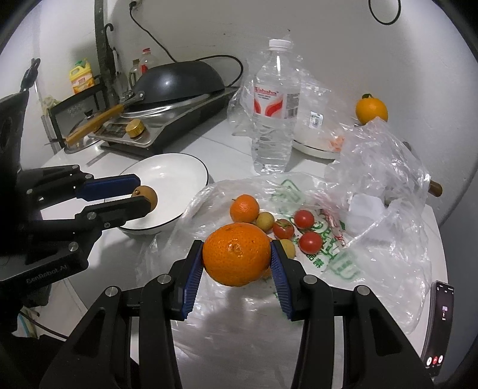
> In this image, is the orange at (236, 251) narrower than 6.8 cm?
yes
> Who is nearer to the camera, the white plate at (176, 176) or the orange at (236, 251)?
the orange
